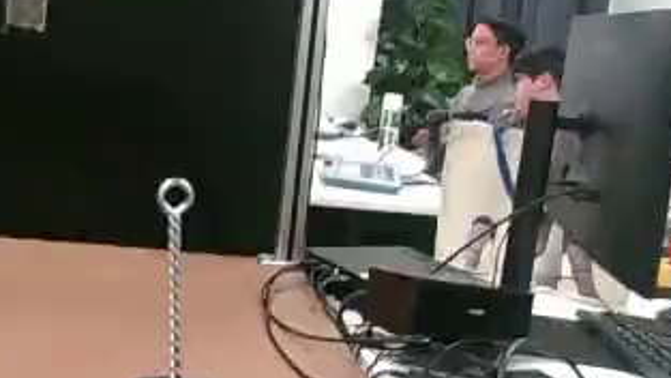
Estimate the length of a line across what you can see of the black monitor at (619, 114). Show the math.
Physical span ≈ 31.4 cm
Edge pixels: (596, 262), (635, 13)
Span in pixels = √((635 − 596)² + (262 − 13)²) = 252 px
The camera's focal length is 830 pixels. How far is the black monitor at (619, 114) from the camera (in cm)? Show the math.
Depth = focal length × physical span ÷ span in pixels = 830 × 31.4 ÷ 252 = 103.4 cm
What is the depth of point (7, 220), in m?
1.355
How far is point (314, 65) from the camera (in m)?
1.346
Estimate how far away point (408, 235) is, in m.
2.058
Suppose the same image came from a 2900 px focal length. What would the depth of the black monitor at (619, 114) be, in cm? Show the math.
Depth = focal length × physical span ÷ span in pixels = 2900 × 31.4 ÷ 252 = 361.3 cm
